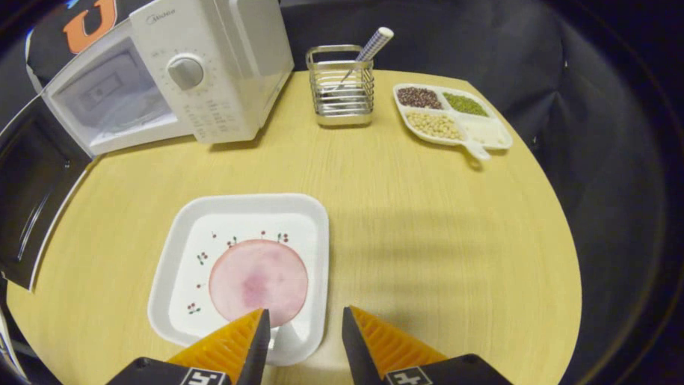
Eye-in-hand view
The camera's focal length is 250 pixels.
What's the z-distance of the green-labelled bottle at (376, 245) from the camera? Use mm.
I can't tell, because I don't see any green-labelled bottle.
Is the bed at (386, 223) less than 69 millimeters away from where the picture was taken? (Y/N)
I can't tell, because I don't see any bed.
Need depth of the spot at (472, 203) from the camera. Use mm.
The photo places the spot at (472, 203) at a depth of 220 millimeters.
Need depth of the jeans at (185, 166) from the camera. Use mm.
I don't see any jeans in this image.
How far does the microwave at (190, 71) lie from the point of view of this shot? Use mm.
From the lens, the microwave at (190, 71) is about 169 millimeters away.
How far are the white square plate at (188, 283) and the spot at (165, 311) from each other? Use mm.
A string stretched from the white square plate at (188, 283) to the spot at (165, 311) would measure 38 millimeters.
